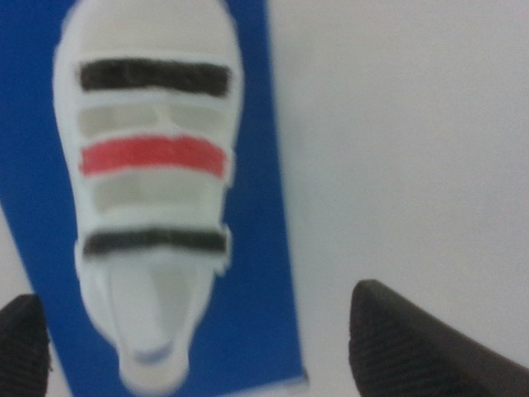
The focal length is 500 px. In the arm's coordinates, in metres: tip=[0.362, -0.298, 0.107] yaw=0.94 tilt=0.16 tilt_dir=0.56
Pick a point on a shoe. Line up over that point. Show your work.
Shoe: pixel (153, 175)
Where the gripper would land: (197, 280)
Error right in the image ≈ -0.009 m
Error up in the image ≈ 0.033 m
Image right, in the arm's axes = (cos(yaw), sin(yaw)) = (cos(0.94), sin(0.94)) = (0.590, 0.808)
Image up, in the arm's axes = (-sin(yaw), cos(yaw)) = (-0.808, 0.590)
Move = error right × image right + error up × image up = -0.009 × (0.590, 0.808) + 0.033 × (-0.808, 0.590) = (-0.032, 0.012) m
New position = tip + move = (0.362, -0.298) + (-0.032, 0.012) = (0.330, -0.286) m
Distance to move = √((-0.032)² + 0.012²) = 0.034 m
Lined up before moving (within 0.02 m)? 0.034 ≥ 0.02, so no
